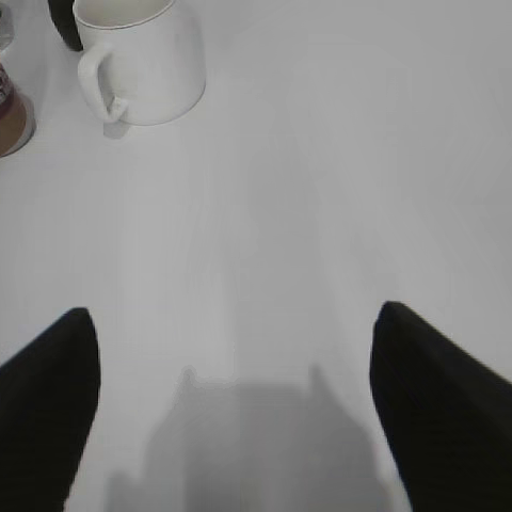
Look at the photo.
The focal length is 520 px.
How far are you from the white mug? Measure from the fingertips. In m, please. roughly 0.296 m
